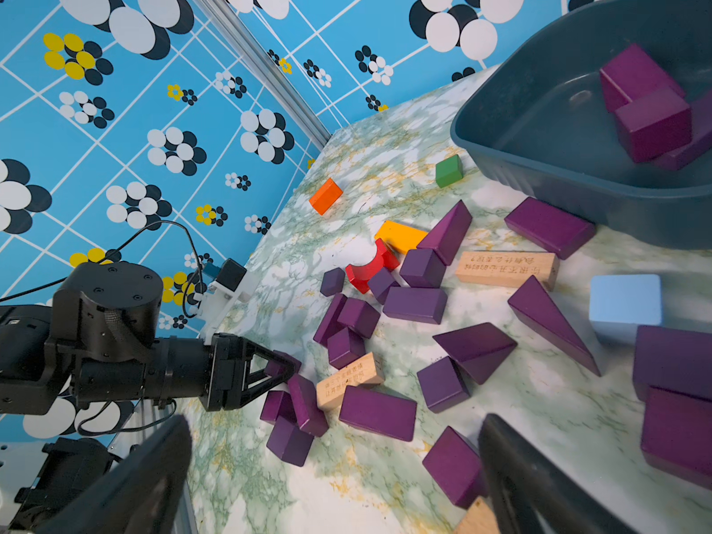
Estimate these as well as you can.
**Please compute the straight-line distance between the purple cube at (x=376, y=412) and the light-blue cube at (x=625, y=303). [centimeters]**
A string stretched from the purple cube at (x=376, y=412) to the light-blue cube at (x=625, y=303) would measure 17.9 cm.

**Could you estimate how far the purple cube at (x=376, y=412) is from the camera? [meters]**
Measured from the camera, the purple cube at (x=376, y=412) is 0.251 m away.

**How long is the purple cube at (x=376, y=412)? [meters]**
Tip to tip, the purple cube at (x=376, y=412) measures about 0.062 m.

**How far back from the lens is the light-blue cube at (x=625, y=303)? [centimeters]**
From the viewpoint of this photo, the light-blue cube at (x=625, y=303) is 17.0 cm away.

